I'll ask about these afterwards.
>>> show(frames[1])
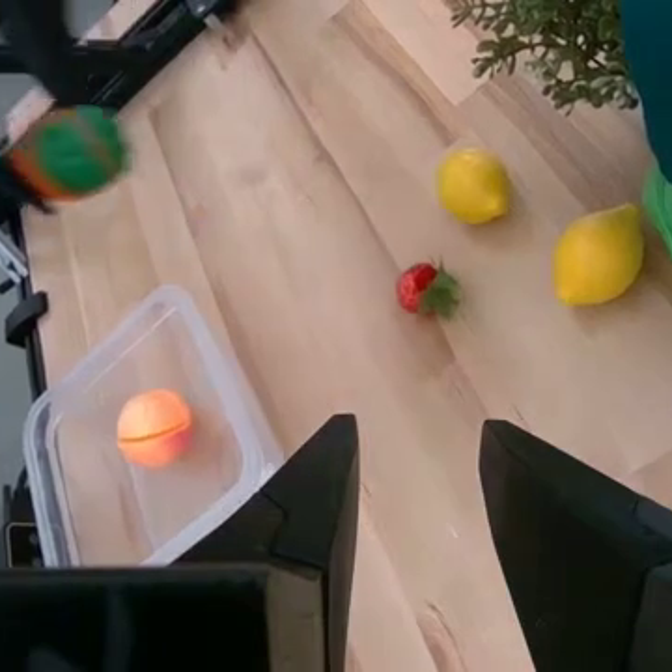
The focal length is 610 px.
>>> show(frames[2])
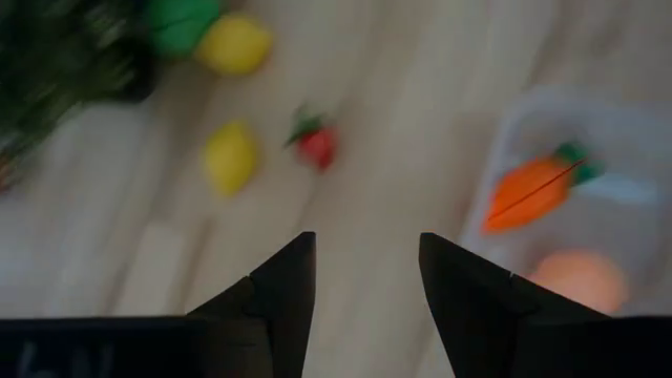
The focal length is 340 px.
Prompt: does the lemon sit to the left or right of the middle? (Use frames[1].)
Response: right

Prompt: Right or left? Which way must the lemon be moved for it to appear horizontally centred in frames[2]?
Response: right

